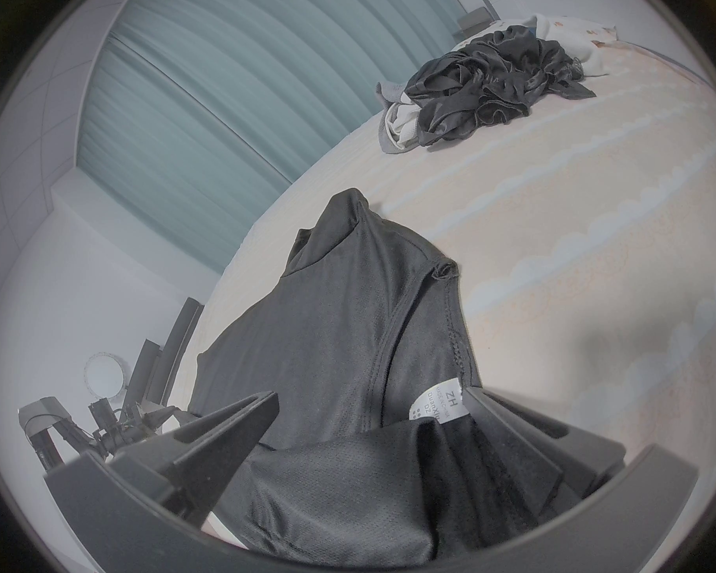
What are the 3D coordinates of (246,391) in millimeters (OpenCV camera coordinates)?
(-141, 130, 220)

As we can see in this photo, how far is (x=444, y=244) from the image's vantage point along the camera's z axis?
147 mm

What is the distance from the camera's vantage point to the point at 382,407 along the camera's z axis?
10.6 centimetres

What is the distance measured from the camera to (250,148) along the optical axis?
1.269 m

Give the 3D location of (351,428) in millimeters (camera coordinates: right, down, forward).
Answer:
(-5, 89, 112)

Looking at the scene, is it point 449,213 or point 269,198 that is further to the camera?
point 269,198

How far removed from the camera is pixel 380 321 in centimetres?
14.4

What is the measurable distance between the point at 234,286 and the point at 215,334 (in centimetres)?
19.1

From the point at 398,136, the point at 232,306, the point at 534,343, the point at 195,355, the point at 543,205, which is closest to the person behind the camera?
the point at 534,343

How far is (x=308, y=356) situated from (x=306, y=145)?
5.186ft

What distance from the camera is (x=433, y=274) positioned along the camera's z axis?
128 millimetres

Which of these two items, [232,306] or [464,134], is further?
[232,306]

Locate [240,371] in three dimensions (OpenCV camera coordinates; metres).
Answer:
(-0.170, 0.120, 0.256)

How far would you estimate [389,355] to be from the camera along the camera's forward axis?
122mm

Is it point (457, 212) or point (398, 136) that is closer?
point (457, 212)

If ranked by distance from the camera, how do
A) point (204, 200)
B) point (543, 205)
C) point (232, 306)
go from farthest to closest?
point (204, 200) > point (232, 306) > point (543, 205)

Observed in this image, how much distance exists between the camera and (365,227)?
0.686ft

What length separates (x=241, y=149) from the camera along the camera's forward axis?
1268 mm

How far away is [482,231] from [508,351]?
0.281 feet

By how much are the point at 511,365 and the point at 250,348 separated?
29.9cm

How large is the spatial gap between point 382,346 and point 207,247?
102.61 inches

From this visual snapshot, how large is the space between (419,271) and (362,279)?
0.196 ft

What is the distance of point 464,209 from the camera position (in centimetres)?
15.0
